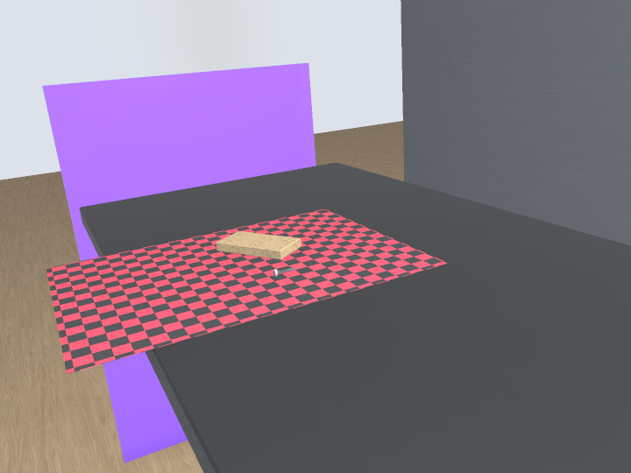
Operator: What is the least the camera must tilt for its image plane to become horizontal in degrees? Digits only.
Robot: 71
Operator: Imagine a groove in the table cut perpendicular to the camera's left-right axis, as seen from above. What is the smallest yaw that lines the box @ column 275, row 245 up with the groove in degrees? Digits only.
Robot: 59
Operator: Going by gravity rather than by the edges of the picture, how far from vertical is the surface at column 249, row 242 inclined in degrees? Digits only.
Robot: 89
